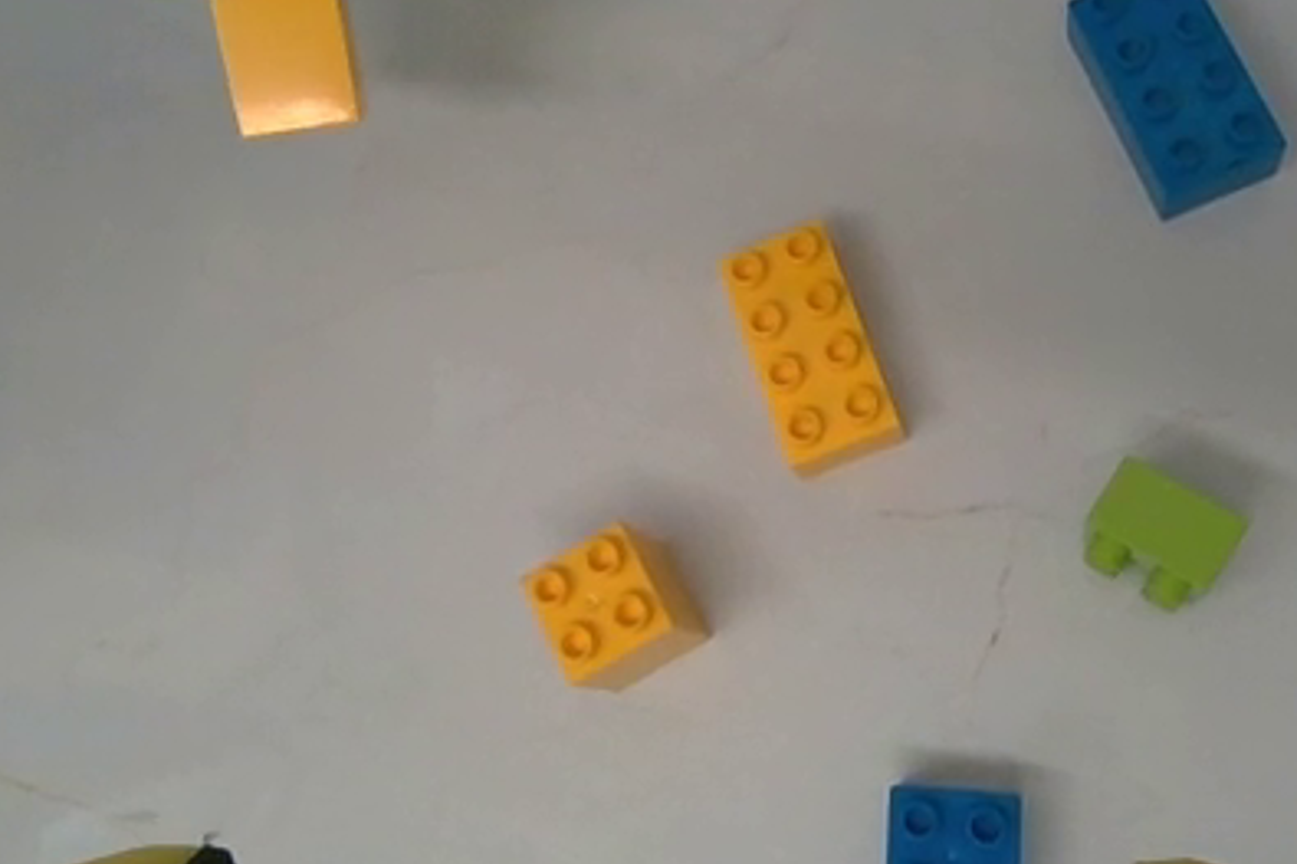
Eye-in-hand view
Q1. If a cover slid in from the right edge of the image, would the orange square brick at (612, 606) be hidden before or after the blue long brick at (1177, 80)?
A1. after

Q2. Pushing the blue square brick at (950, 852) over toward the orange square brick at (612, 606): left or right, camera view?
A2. left

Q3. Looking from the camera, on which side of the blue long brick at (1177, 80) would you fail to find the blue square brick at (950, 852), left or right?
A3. right

